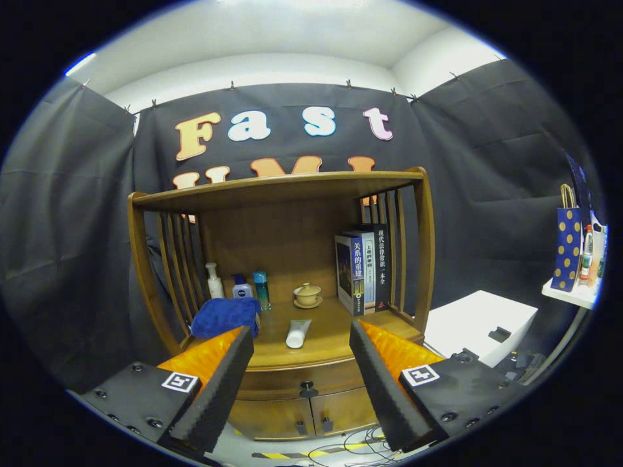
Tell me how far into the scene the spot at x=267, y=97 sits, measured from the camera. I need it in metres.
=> 1.168
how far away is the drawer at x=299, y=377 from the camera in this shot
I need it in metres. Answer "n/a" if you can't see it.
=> 0.353
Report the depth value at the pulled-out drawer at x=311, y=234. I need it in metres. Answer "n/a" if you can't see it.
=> n/a
